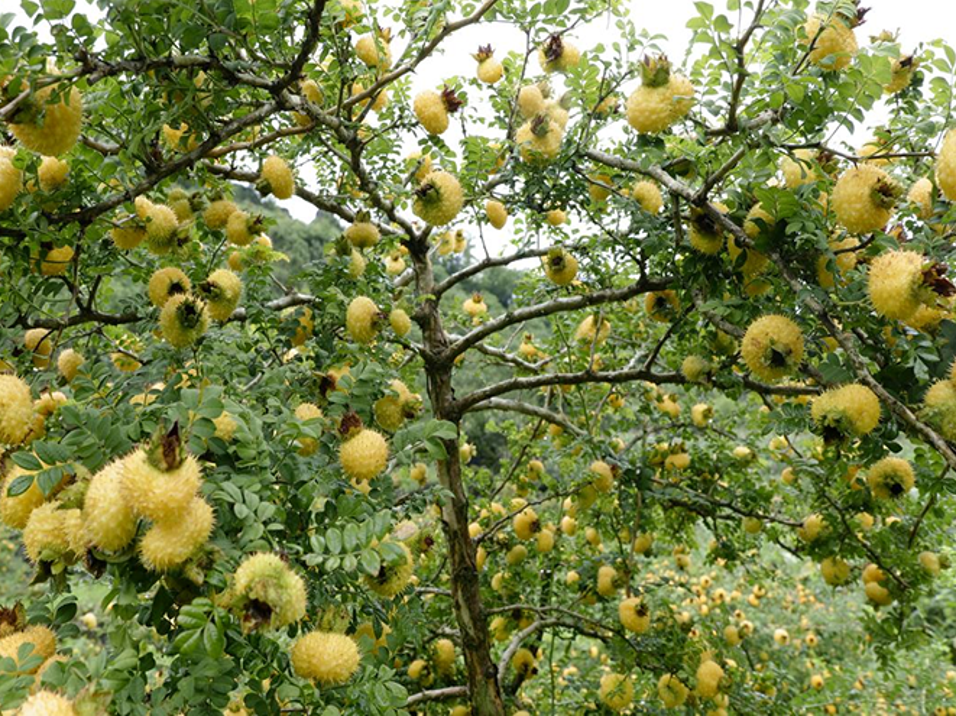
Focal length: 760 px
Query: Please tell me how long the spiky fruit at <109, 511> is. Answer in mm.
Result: 39 millimeters.
